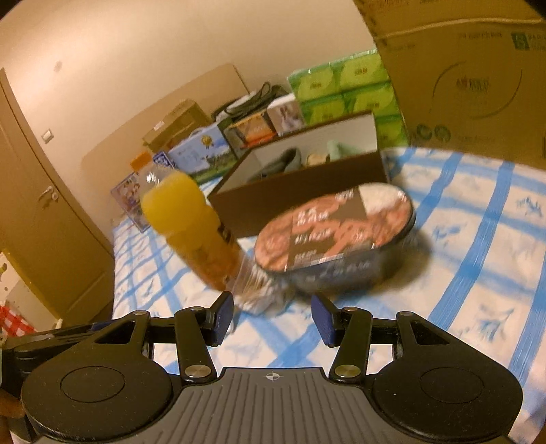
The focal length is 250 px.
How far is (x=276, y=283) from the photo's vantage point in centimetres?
33.7

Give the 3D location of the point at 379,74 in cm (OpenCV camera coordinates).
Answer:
(24.1, -36.0, 44.9)

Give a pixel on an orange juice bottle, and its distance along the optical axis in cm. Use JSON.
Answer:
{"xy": [191, 226], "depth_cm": 32.6}

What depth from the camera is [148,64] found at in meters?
1.394

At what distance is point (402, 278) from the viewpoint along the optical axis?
0.292 meters

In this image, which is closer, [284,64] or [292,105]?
[292,105]

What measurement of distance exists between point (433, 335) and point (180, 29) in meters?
2.238

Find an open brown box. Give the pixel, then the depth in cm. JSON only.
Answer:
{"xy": [300, 190], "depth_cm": 41.3}

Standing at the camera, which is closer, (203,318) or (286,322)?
(203,318)

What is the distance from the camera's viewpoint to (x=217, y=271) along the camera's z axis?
14.23 inches

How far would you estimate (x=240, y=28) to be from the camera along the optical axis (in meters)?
1.282

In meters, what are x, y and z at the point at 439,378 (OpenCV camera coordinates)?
(0.042, 0.036, 0.047)

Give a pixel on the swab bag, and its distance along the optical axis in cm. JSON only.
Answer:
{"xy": [259, 293], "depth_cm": 34.3}

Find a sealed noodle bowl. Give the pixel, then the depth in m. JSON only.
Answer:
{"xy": [338, 233], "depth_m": 0.288}

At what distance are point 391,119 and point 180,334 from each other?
0.610 metres

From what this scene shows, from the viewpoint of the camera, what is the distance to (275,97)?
1.433 meters

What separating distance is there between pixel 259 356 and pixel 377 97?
57.3cm

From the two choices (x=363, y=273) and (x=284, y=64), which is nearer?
(x=363, y=273)

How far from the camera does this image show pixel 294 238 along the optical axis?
316mm

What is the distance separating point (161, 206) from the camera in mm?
308

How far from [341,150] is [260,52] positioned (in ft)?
4.446
